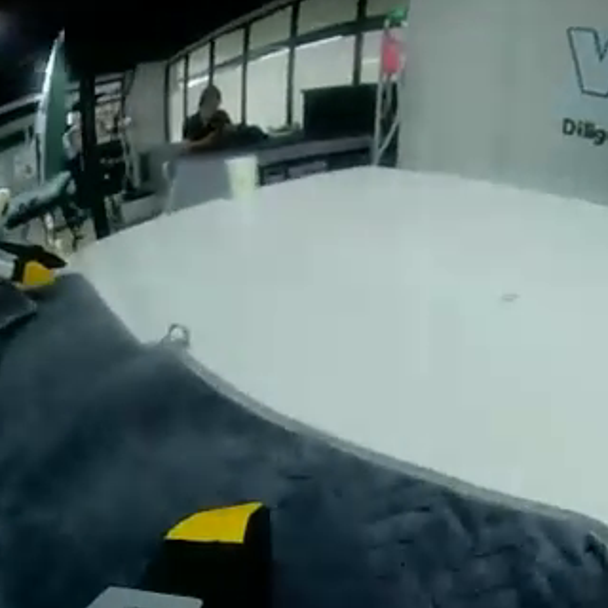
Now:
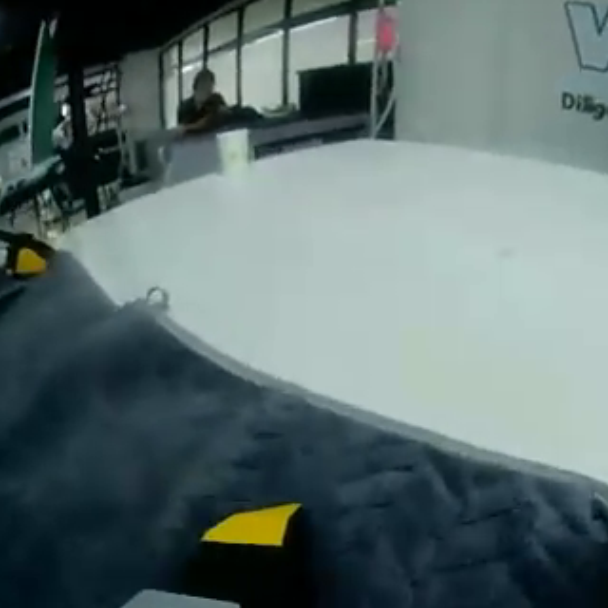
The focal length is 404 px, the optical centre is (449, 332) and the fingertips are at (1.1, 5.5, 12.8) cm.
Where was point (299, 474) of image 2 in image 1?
[332, 515]
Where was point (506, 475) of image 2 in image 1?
[511, 515]
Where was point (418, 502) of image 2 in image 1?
[435, 539]
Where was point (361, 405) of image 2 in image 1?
[381, 450]
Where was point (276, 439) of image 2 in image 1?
[307, 482]
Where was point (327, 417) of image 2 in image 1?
[350, 460]
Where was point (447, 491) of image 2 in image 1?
[462, 529]
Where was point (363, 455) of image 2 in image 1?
[387, 497]
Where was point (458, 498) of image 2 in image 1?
[470, 534]
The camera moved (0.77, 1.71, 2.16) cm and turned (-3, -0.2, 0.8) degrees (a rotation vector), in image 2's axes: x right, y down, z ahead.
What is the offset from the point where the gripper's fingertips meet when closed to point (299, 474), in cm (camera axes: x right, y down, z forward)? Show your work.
Same point in image 1: (332, 515)
Lens distortion: large, but it mostly cancels out here
Without the rotation = (332, 515) rotated by (3, 0.2, -0.8) degrees = (338, 491)
Shift in x = 338 - 299 = 39 px
Pixels from centre = 338 - 449 = -111 px
Depth = (focal length * move right - pixels from centre * move ahead) / shift = (404 * 0.77 - (-111) * 2.16) / 39 = (311.08 - (-239.76)) / 39 = 550.84 / 39 = 14.1 cm
Right of the camera ~ -5.8 cm
Down from the camera ~ 5.5 cm
Offset = (right, down, depth) - fingertips = (-5.8, 5.5, 14.1) - (1.1, 5.5, 12.8) = (-6.9, 0.0, 1.3) cm
Is that point where the fingertips would close? no
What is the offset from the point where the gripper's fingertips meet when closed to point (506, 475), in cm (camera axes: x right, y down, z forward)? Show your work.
Same point in image 1: (511, 515)
Lens distortion: too large to triangulate
Depth by eye ~ 14.6 cm
Right of the camera ~ 2.2 cm
Down from the camera ~ 5.5 cm
Offset = (right, down, depth) - fingertips = (2.2, 5.5, 14.6) - (1.1, 5.5, 12.8) = (1.1, 0.0, 1.8) cm
Is that point where the fingertips would close? no
